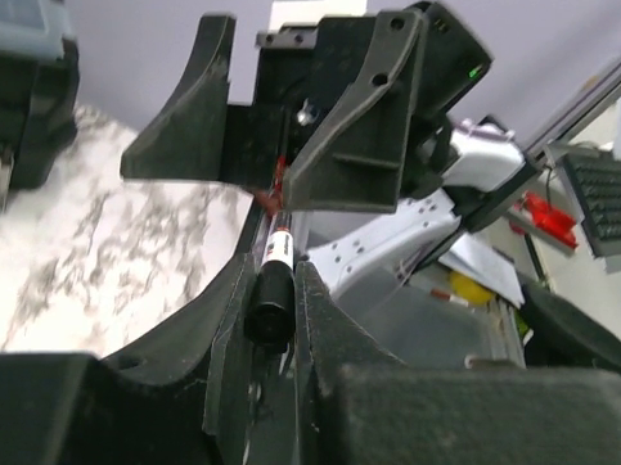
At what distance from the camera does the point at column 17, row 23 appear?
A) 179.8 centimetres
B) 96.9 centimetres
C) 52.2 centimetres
C)

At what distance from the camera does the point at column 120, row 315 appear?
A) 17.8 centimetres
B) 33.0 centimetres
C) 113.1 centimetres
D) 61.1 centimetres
D)

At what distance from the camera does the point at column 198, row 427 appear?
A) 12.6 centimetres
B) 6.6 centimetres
B)

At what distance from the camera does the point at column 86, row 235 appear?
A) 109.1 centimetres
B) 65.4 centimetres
B)

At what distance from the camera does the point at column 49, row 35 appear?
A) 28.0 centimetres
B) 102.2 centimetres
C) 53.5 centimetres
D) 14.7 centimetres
C)

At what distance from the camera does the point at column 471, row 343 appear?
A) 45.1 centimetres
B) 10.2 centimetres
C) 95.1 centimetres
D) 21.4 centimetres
C)

